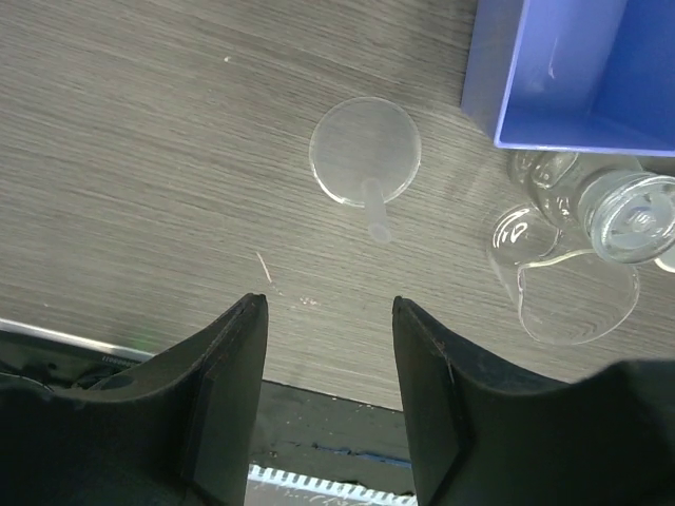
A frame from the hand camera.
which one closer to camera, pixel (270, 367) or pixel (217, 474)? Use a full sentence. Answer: Between pixel (270, 367) and pixel (217, 474), the one closer to the camera is pixel (217, 474).
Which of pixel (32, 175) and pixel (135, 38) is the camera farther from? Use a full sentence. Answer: Seen from the camera, of pixel (32, 175) and pixel (135, 38) the further one is pixel (32, 175).
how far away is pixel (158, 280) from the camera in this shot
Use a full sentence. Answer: The distance from the camera to pixel (158, 280) is 27.8cm.
